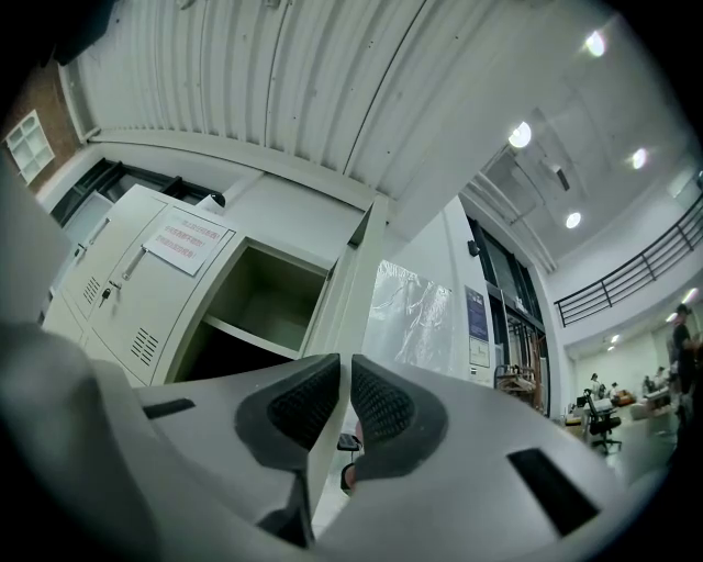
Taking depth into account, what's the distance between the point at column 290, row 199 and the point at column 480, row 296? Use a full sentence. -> The direct distance between the point at column 290, row 199 and the point at column 480, row 296 works out to 1.81 m.
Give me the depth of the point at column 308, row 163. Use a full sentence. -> From where the picture was taken, the point at column 308, row 163 is about 1.16 m away.
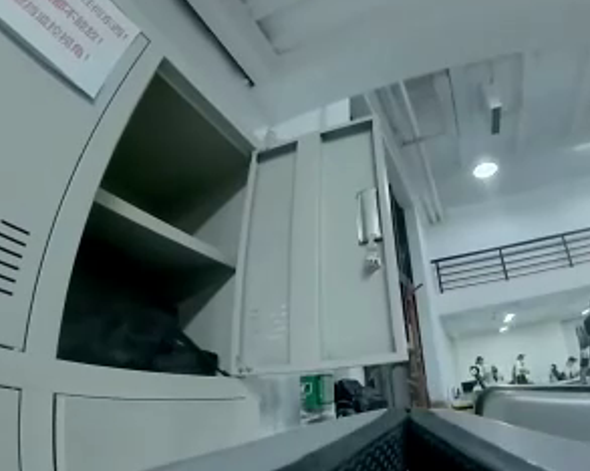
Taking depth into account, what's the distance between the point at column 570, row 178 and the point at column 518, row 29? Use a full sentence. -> The direct distance between the point at column 570, row 178 and the point at column 518, row 29 works out to 5.10 m.
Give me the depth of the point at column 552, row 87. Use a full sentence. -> From where the picture was taken, the point at column 552, row 87 is about 2.89 m away.
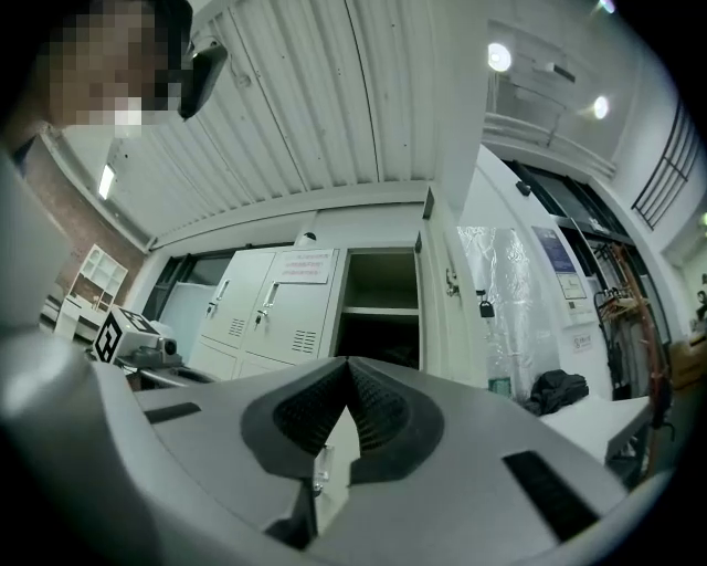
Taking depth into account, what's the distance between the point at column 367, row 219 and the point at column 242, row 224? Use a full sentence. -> The direct distance between the point at column 367, row 219 and the point at column 242, row 224 works out to 1.55 m.
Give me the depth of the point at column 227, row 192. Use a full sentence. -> From where the picture was taken, the point at column 227, row 192 is about 1.57 m away.
